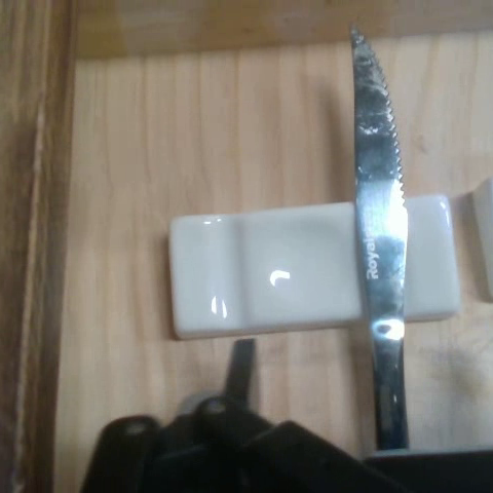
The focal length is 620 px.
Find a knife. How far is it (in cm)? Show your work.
Location: (381, 215)
Edges: (357, 239), (407, 237)
Size in pixels = √((407 − 357)² + (239 − 237)²) = 50 px
Real size ≈ 1.8 cm
Depth = focal length × real size / size in pixels = 620 × 1.8 / 50 = 22.3 cm
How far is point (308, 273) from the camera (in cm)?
22.1
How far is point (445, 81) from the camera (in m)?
0.257
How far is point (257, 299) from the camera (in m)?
0.221
